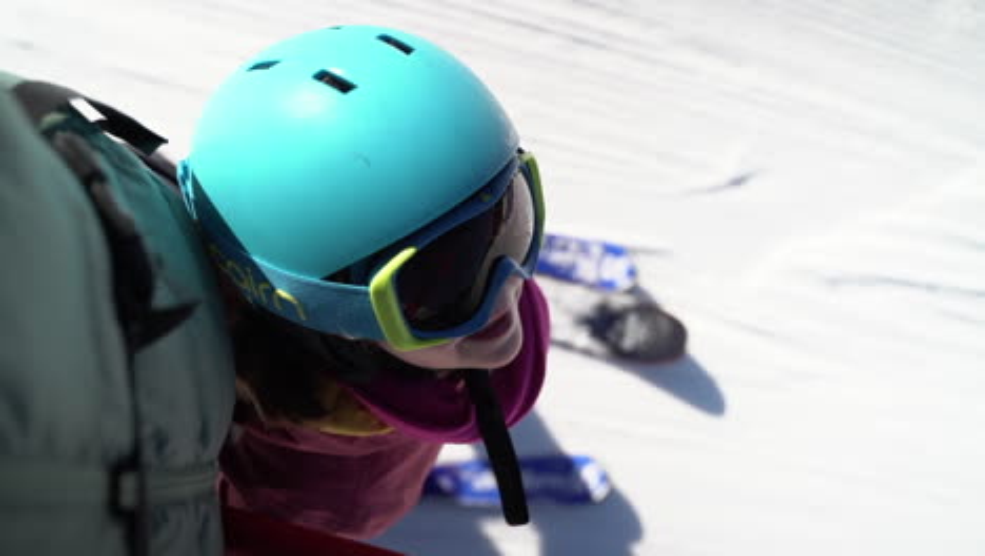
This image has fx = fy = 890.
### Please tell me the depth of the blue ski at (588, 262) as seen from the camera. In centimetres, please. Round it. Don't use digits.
One hundred twenty-four centimetres

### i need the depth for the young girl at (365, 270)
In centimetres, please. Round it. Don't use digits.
Sixty-five centimetres

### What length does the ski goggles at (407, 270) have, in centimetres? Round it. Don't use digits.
Twenty-two centimetres

